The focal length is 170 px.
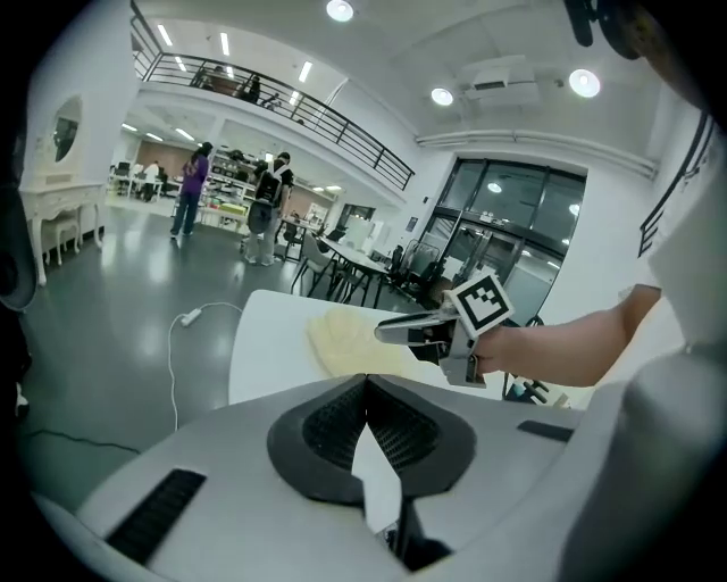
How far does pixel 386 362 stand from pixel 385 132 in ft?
20.028

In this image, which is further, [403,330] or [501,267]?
[501,267]

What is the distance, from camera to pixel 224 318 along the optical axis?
1.233m

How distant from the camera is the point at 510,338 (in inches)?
7.40

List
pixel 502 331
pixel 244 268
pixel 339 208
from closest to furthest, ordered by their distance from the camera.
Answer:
1. pixel 502 331
2. pixel 244 268
3. pixel 339 208

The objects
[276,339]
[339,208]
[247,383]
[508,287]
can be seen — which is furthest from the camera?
[339,208]

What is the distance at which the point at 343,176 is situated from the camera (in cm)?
446.1

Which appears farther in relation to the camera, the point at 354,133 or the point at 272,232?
the point at 354,133

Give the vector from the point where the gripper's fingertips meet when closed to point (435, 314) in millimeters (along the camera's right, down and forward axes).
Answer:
(103, -16, 147)

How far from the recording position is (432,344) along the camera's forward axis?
0.248 m

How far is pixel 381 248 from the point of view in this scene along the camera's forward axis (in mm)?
5612

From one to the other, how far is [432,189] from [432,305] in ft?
11.127

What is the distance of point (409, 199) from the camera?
5.086 metres

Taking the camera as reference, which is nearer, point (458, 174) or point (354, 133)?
point (354, 133)

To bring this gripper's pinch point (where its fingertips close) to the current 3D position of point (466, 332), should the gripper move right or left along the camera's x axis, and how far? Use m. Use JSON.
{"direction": "right", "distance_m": 0.120}

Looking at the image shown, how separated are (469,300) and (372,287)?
13.228 ft

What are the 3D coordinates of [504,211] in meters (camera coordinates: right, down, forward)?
(3.338, -1.868, 3.214)

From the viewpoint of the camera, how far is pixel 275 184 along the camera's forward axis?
6.997ft

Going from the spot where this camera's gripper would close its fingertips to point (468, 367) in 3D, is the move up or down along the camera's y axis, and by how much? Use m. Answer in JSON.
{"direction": "down", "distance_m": 0.059}

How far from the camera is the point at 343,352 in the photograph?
0.382 metres

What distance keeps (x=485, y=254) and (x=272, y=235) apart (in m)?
4.380

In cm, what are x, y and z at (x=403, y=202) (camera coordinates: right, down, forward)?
(129.2, -289.2, 524.9)

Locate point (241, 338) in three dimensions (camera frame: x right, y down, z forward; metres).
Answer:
(-0.252, 0.098, 0.302)

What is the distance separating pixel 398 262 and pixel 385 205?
2.753 m

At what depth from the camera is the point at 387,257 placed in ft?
16.730

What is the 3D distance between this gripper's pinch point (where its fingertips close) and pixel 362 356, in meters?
0.306

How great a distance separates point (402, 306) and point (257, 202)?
11.195ft
